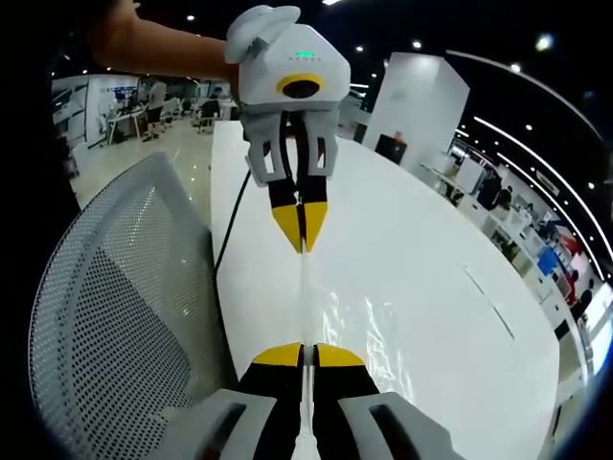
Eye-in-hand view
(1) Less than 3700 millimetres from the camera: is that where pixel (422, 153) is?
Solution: Yes.
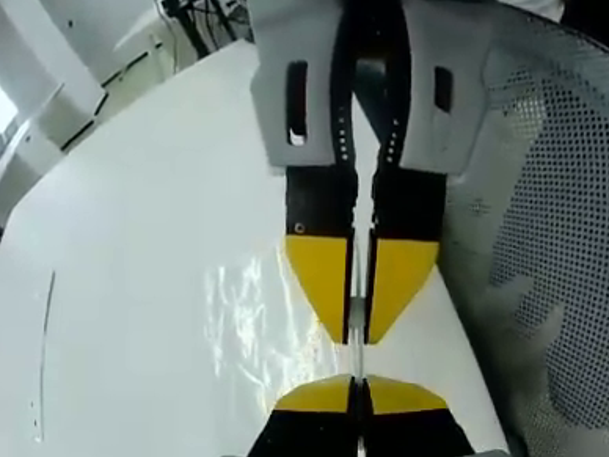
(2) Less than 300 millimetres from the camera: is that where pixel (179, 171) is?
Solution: No.
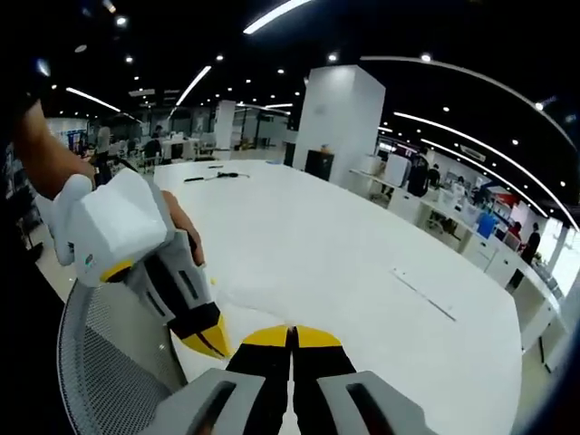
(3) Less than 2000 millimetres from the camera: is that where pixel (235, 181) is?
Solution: Yes.
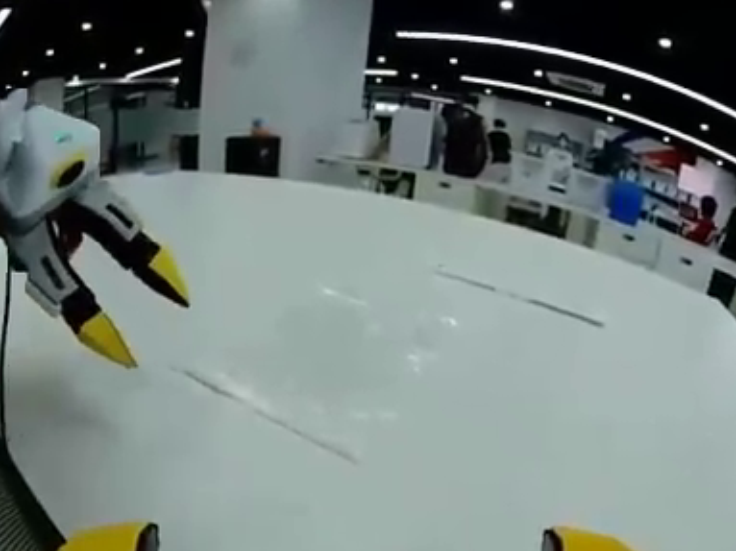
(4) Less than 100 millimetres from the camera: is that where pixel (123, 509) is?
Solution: No.
